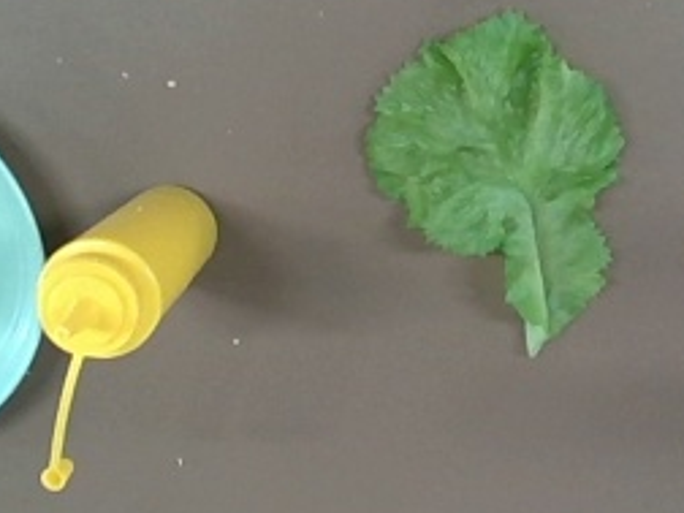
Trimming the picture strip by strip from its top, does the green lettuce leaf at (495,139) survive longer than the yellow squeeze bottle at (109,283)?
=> No.
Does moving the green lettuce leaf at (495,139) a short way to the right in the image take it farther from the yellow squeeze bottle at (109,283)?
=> Yes.
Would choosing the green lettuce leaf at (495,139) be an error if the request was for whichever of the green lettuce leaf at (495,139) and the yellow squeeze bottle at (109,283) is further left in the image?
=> Yes.
